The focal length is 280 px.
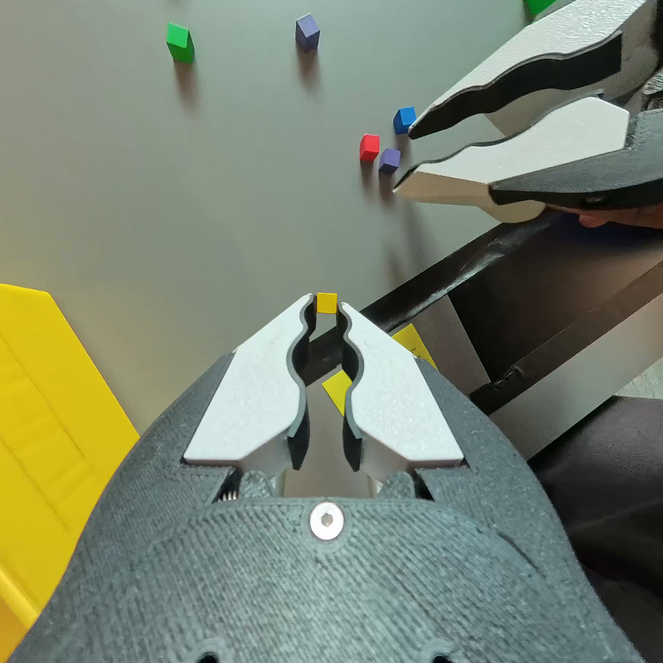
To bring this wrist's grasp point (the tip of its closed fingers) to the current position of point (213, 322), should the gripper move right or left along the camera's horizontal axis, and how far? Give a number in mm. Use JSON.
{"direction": "left", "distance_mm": 73}

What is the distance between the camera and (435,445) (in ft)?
0.22

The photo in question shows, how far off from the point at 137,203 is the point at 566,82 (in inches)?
8.57

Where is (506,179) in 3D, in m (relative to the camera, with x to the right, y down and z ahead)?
(0.073, -0.063, 0.115)

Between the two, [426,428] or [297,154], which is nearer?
[426,428]

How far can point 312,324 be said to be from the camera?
12.2cm

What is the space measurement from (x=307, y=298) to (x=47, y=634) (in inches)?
4.28

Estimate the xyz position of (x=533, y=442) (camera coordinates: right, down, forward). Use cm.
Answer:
(16.6, 9.1, 22.9)

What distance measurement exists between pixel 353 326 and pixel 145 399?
141mm

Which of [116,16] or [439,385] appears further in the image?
[116,16]

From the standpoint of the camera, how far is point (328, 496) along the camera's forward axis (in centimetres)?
19.8

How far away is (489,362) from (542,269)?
0.08 m

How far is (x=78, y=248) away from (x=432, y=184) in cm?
19.6

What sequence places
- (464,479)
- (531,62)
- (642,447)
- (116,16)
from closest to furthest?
(464,479)
(531,62)
(116,16)
(642,447)

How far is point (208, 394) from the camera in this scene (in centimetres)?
8.0

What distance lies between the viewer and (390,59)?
180mm

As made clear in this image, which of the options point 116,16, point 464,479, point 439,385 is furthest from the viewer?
point 116,16

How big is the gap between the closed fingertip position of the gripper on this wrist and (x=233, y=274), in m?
0.07

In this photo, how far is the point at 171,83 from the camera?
0.16 metres

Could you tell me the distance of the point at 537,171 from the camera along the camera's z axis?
4.24 inches

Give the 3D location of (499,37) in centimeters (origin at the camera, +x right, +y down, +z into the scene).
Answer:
(11.6, -20.4, 19.3)

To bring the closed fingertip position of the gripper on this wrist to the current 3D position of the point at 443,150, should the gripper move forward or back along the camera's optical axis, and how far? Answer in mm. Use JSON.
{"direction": "forward", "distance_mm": 40}

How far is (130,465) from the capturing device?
6.3 cm

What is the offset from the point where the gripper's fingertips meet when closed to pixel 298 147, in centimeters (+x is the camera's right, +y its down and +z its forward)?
(-2.0, -10.1, 2.2)

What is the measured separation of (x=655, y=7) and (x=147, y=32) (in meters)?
0.23

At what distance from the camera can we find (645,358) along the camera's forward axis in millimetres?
244
